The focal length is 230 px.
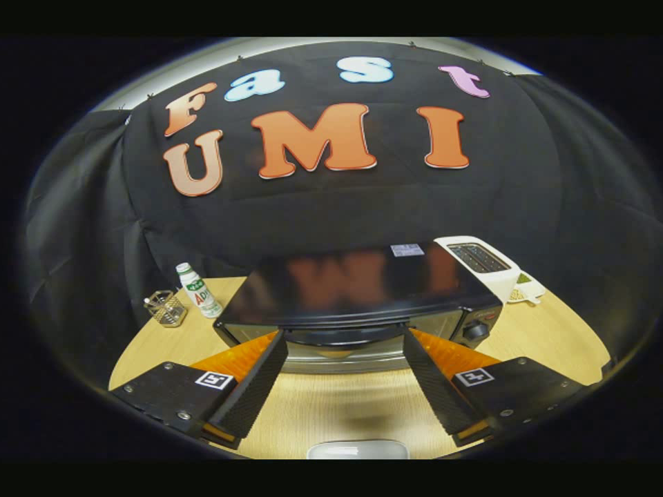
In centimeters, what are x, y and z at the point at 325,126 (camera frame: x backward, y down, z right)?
(-63.9, -45.9, -2.5)

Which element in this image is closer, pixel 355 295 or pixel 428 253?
pixel 355 295

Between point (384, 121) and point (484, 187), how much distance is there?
453 millimetres

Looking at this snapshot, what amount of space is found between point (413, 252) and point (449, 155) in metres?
0.53

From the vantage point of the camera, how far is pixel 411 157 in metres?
0.66

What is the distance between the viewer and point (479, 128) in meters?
0.57

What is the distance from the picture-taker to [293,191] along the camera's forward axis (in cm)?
76.0

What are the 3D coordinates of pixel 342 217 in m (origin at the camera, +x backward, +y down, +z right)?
(-0.789, -0.127, 0.039)

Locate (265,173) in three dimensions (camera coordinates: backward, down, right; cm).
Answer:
(-73.3, -30.3, -23.4)

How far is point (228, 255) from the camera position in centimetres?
91.6

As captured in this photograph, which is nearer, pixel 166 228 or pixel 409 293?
pixel 409 293

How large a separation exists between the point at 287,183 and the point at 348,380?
2.277ft

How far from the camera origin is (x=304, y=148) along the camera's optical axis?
682 mm

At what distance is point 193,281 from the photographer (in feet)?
1.66

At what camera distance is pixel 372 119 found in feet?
2.01

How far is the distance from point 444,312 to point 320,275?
0.19 m

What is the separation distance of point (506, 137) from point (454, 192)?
0.38 meters

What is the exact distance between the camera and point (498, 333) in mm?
338

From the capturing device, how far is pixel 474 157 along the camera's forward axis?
0.62m

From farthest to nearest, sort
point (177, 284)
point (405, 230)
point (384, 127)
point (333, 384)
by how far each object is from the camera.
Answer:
1. point (177, 284)
2. point (405, 230)
3. point (384, 127)
4. point (333, 384)

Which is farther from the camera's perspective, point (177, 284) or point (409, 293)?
point (177, 284)

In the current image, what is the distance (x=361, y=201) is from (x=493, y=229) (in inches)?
21.95

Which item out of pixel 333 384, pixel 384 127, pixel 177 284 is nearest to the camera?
pixel 333 384
